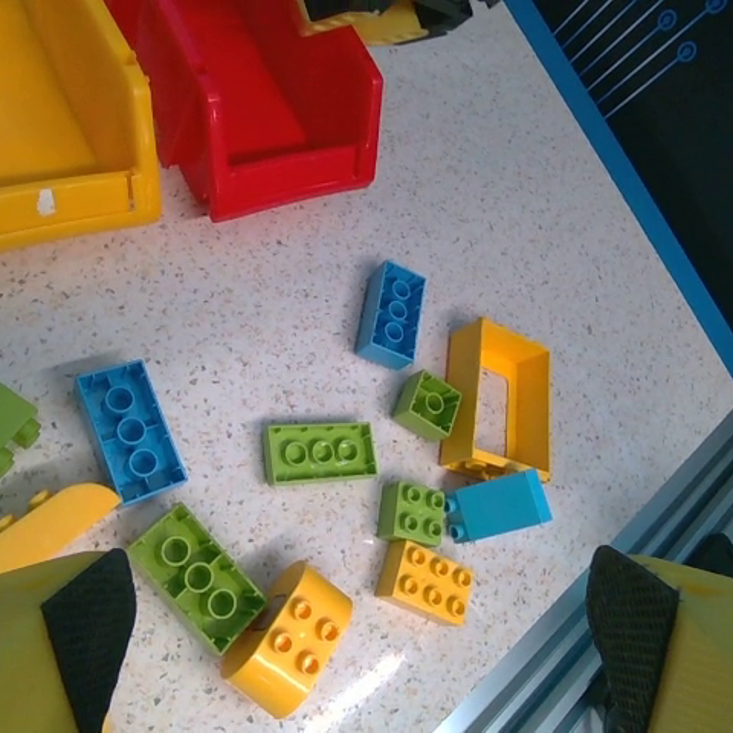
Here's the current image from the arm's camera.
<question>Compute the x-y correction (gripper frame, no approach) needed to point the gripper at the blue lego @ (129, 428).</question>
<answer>Go 112 mm left and 83 mm down.</answer>
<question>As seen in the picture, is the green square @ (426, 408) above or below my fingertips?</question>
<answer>The green square @ (426, 408) appears above the fingertips in the picture.</answer>
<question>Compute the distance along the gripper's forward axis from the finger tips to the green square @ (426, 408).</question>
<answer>Looks like 245 mm.</answer>
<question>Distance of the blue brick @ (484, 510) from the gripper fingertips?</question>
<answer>Looks like 276 mm.</answer>
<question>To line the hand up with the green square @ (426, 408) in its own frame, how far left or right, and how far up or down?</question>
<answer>Move 38 mm right and 115 mm down.</answer>
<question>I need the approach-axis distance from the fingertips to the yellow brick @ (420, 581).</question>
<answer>Approximately 168 mm.</answer>
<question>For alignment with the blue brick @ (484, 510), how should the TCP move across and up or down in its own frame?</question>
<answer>It's 72 mm right and 164 mm down.</answer>
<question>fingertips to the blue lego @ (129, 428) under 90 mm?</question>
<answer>No.</answer>
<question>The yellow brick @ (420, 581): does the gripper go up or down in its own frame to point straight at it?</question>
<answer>Go down.</answer>
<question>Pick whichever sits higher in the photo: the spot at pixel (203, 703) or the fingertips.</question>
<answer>In the photo, the fingertips appear higher than the spot at pixel (203, 703).</answer>
